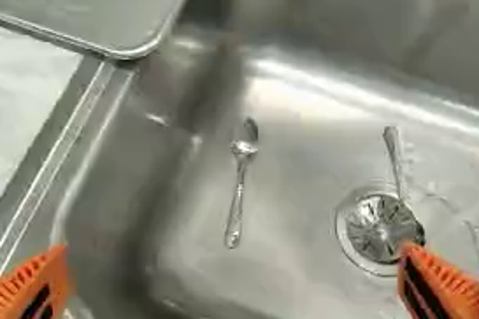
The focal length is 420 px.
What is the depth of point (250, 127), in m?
0.529
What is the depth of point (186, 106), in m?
0.455
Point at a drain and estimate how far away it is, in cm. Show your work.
Pixel: (376, 219)
Edges: (348, 257), (403, 202)
Size in pixels = √((403 − 348)² + (257 − 202)²) = 78 px
True size ≈ 9.7 cm
Distance from the camera = focal length × true size / size in pixels = 420 × 9.7 / 78 = 52.2 cm
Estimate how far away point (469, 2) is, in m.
0.409
